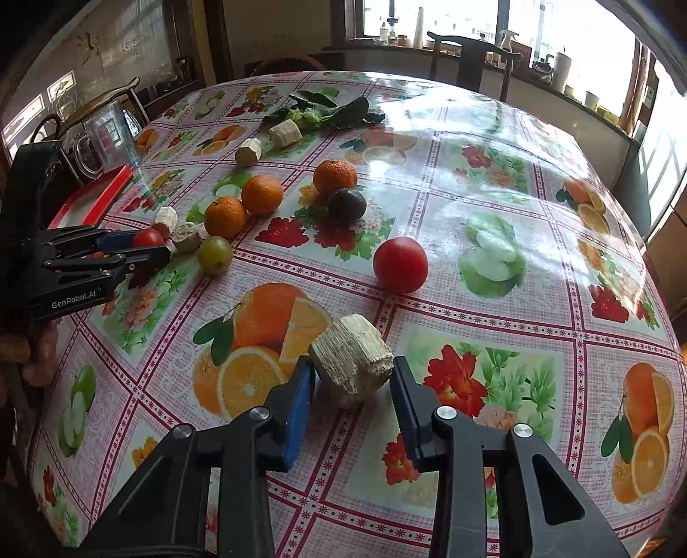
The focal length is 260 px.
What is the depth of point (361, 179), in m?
0.231
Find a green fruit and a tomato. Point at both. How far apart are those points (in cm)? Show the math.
Green fruit: pixel (215, 253), depth ≈ 15.8 cm
Tomato: pixel (399, 264), depth ≈ 14.3 cm
Difference in the image plane ≈ 11.7 cm
Depth difference = 15.8 - 14.3 = 1.5 cm
Straight-line distance = √(difference in the image plane² + depth difference²) = √(11.7² + 1.5²) = 11.8 cm
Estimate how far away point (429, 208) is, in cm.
20.5
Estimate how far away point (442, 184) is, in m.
0.224
